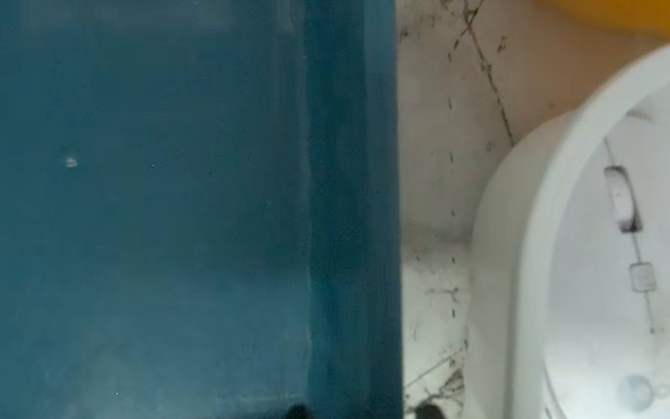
Which would the camera see as farther away: the point at (314, 321) or the point at (387, 286)?
=> The point at (314, 321)
In three-dimensional space, how far apart are the point at (387, 286) and the point at (314, 321)?
=> Around 7.2 cm
How far from the camera would you say the point at (441, 312) is?
=> Around 15.8 cm
Give me the depth of the point at (174, 77).
=> Around 14.4 cm
What's the camera's distance to the point at (180, 84)?
=> Around 14.4 cm
